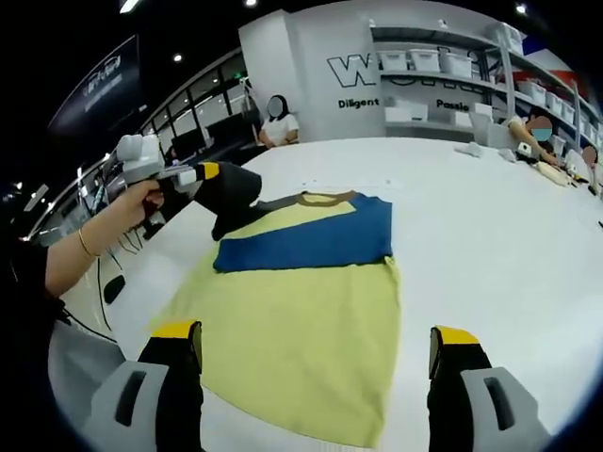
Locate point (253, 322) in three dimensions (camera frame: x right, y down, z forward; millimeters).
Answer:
(-76, 112, 232)

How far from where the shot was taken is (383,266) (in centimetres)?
26.4

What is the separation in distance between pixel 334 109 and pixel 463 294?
2694 mm

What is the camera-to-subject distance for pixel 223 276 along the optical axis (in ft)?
1.019

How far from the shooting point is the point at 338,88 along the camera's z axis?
204.1cm

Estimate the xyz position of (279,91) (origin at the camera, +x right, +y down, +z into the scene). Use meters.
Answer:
(-0.415, -1.801, 1.990)

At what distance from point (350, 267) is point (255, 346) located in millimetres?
165

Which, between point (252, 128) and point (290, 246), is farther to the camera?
point (252, 128)

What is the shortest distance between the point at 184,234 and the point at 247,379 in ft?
1.498

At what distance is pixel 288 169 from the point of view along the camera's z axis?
27.39 inches

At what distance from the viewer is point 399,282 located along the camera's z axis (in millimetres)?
231

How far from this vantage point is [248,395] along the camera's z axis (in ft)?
0.504

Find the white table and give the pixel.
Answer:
[490,254]

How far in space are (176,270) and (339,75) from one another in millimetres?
2716

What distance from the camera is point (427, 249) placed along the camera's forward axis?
271 millimetres

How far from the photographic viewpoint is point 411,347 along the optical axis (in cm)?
16.8

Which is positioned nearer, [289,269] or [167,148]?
[289,269]

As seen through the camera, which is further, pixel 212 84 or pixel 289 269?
pixel 212 84
